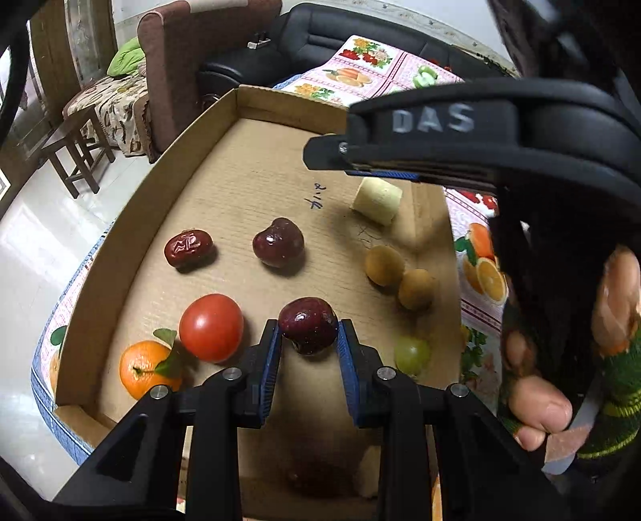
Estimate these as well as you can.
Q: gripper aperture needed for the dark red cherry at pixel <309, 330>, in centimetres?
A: 2.6 cm
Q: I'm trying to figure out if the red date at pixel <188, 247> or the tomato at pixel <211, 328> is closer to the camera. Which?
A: the tomato
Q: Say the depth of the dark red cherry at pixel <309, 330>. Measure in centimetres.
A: 10.9 cm
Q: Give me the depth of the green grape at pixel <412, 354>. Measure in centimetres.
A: 12.7 cm
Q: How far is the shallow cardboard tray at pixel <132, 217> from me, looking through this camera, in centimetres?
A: 12.5 cm
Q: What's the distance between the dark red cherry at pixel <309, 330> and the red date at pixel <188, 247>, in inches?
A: 3.3 in
